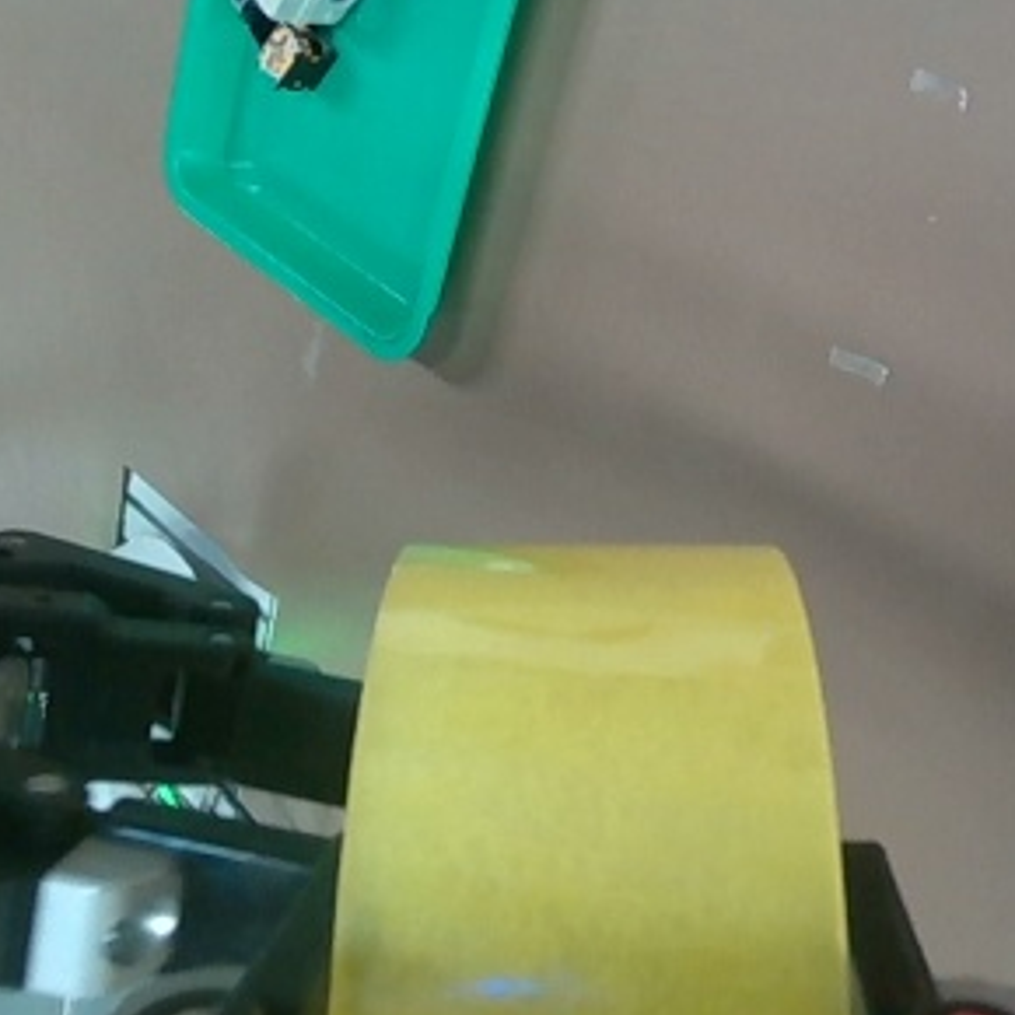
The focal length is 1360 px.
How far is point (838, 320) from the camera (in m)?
0.625
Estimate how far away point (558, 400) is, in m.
0.740
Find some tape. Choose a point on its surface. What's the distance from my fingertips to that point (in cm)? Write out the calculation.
Where the fingertips would meet: at (619, 911), depth ≈ 16.4 cm
Tape: at (586, 1006), depth ≈ 12.1 cm
Forward = object depth - fingertip depth = 12.1 - 16.4 = -4.3 cm
Right of the fingertips ≈ 0.0 cm
Down from the fingertips ≈ -0.7 cm
Straight-line distance = √(forward² + right² + down²) = √((-4.3)² + 0.0² + (-0.7)²) = 4.4 cm
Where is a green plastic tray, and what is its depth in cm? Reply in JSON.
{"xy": [337, 183], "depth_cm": 81.9}
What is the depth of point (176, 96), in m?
0.860
